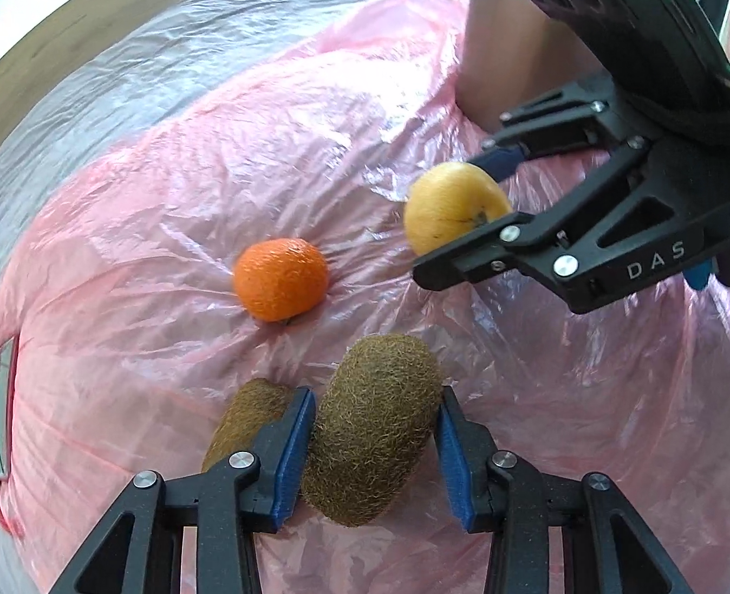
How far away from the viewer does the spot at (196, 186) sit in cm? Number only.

21.0

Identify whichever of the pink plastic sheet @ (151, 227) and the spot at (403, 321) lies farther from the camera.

pink plastic sheet @ (151, 227)

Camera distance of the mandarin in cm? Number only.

15.0

